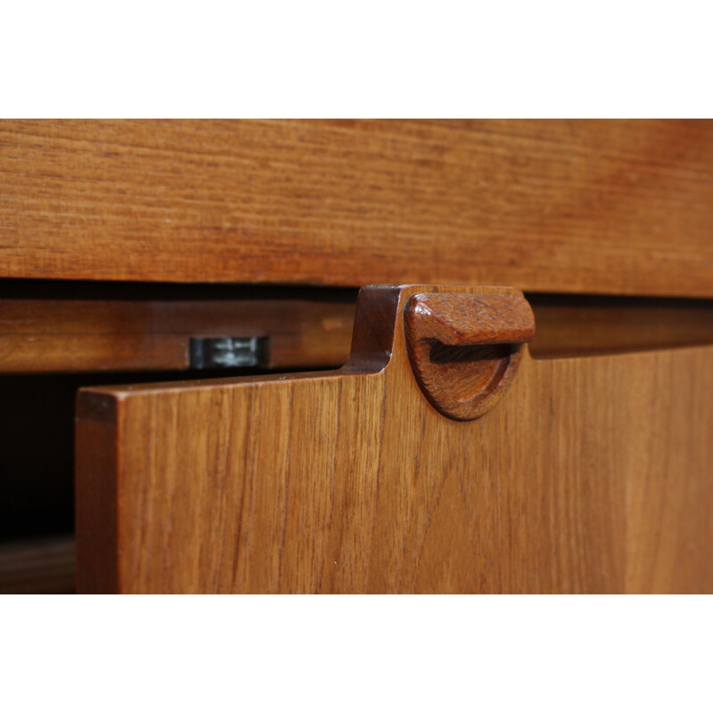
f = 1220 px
* **farther of the spot at pixel (327, 474) and the metal latch at (227, 352):** the metal latch at (227, 352)
* **farther of the spot at pixel (512, 274) and the spot at pixel (400, 501):** the spot at pixel (512, 274)
* **the spot at pixel (578, 241) distance to camera:** 68.8 cm
* **real distance the metal latch at (227, 352) to the spot at pixel (578, 241):** 21.5 cm
* **the spot at pixel (512, 274) to the spot at pixel (327, 474) straight line:** 22.8 cm
